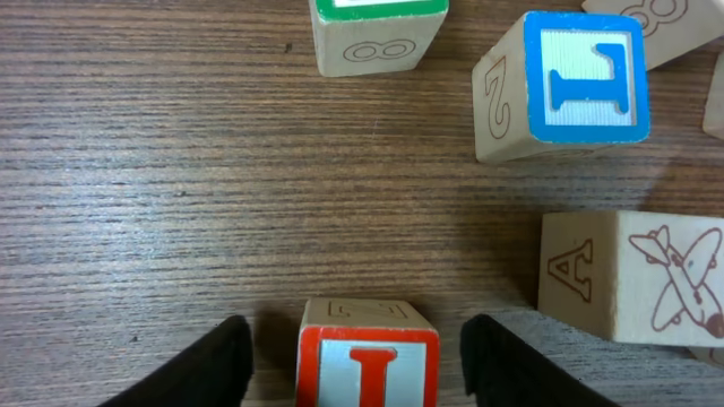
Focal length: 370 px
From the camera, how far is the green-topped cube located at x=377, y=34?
8.8 cm
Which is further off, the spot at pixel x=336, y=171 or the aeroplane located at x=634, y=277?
the spot at pixel x=336, y=171
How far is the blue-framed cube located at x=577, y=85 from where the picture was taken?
8.4 cm
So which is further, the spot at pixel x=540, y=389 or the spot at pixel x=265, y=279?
the spot at pixel x=265, y=279
